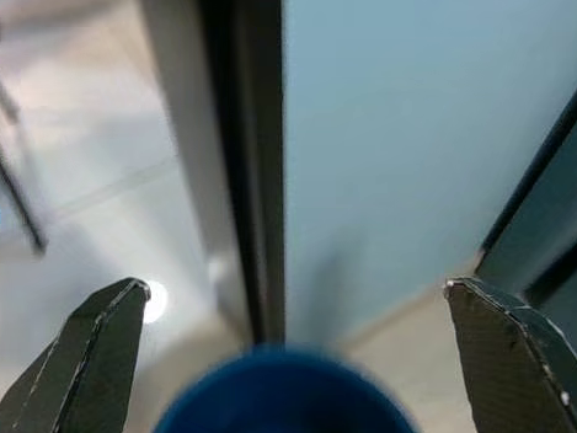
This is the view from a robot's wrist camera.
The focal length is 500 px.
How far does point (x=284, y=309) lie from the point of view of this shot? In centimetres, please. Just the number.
61.8

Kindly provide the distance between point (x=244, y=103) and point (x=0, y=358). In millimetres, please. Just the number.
788

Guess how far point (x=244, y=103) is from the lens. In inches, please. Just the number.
13.5

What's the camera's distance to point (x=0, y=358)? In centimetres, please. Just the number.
85.9

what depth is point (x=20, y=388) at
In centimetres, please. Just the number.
7.5

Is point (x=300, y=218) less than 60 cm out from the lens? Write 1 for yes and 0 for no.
1

